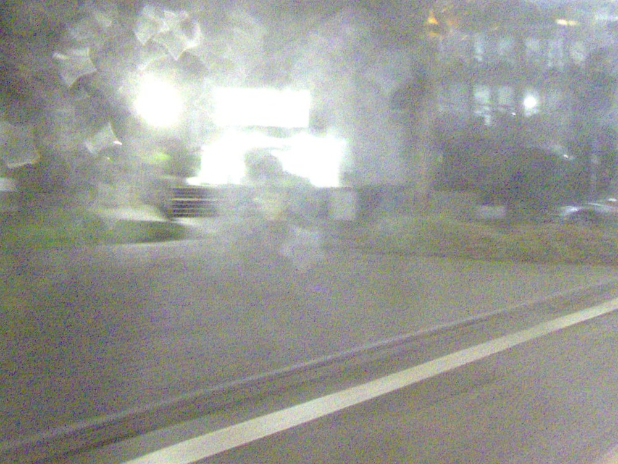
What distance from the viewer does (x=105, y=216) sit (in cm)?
1832

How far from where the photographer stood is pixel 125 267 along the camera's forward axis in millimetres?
9174

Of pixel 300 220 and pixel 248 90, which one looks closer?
pixel 300 220

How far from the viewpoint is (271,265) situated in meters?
10.1

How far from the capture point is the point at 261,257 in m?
10.8

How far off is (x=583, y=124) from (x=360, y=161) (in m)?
12.7

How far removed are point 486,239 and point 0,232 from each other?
10.1 m

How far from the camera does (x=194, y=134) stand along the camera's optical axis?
54.2m

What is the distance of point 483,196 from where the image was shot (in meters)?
24.8

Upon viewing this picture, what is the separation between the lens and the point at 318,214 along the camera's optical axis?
76.3 ft

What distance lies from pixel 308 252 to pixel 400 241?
2062 millimetres

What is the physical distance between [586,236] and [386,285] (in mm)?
5854

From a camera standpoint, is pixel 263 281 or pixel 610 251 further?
pixel 610 251

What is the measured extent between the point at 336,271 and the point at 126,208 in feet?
46.0

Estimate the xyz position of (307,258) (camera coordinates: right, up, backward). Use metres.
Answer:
(-0.06, -0.44, -10.96)

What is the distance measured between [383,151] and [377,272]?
27.6 meters

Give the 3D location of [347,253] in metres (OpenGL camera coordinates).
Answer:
(0.69, -0.38, -11.84)

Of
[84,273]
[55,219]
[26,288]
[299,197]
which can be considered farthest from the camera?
[299,197]

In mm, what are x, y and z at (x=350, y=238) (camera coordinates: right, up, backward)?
(913, -120, -14215)

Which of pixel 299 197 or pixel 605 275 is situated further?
pixel 299 197

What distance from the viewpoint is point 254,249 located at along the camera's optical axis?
1161cm

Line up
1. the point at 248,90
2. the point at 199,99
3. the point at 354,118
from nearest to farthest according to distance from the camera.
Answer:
the point at 354,118, the point at 248,90, the point at 199,99

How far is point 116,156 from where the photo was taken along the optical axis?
34.9m
